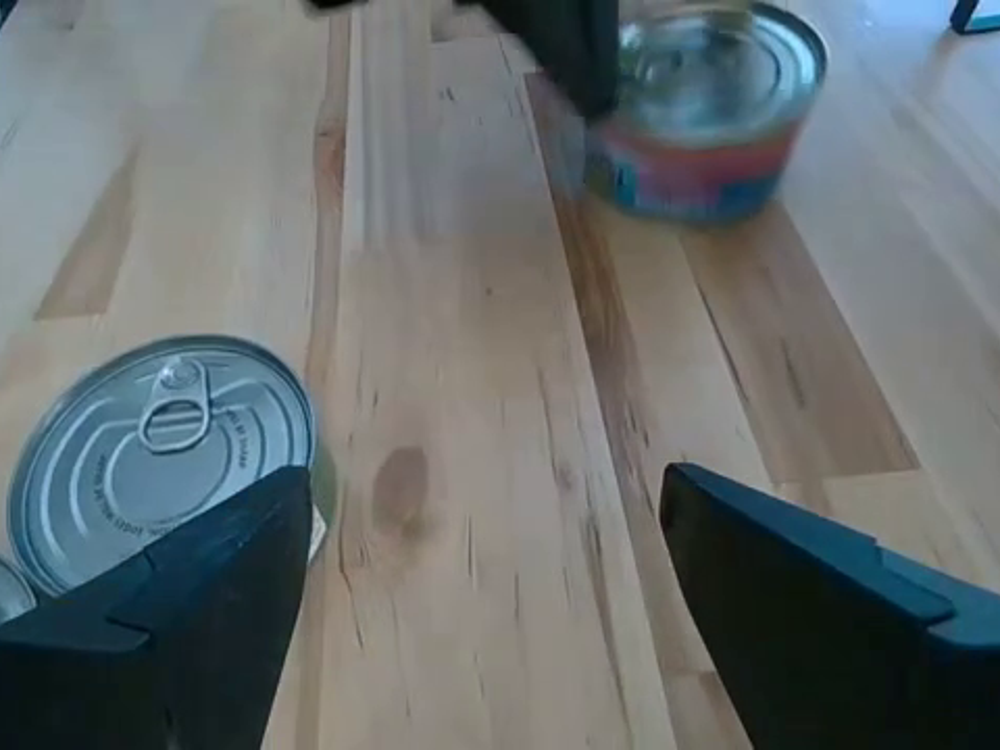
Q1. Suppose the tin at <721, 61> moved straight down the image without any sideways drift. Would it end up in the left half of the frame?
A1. no

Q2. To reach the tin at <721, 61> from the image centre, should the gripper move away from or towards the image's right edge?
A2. towards

